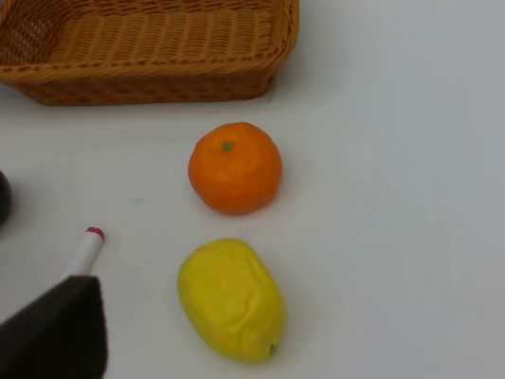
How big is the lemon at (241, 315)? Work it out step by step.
Actual size ≈ 8.2 cm
Edge pixels: (200, 246), (267, 358)
Size in pixels = sqrt((267 - 200)^2 + (358 - 246)^2) = 131 px
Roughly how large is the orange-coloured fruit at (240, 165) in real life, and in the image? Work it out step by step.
Actual size ≈ 7.0 cm
Edge pixels: (194, 189), (276, 148)
Size in pixels = sqrt((276 - 194)^2 + (189 - 148)^2) = 92 px
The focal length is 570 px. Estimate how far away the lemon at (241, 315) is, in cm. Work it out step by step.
Depth = focal length * actual size / size in pixels = 570 * 8.2 / 131 = 35.7 cm
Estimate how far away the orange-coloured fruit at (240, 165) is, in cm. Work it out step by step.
Depth = focal length * actual size / size in pixels = 570 * 7.0 / 92 = 43.4 cm
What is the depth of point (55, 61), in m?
0.605
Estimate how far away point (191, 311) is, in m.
0.352
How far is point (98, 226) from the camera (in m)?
0.458
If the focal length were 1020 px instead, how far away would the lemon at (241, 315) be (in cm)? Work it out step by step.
Depth = focal length * actual size / size in pixels = 1020 * 8.2 / 131 = 63.8 cm
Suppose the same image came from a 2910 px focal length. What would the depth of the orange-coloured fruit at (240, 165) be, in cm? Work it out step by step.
Depth = focal length * actual size / size in pixels = 2910 * 7.0 / 92 = 221.4 cm
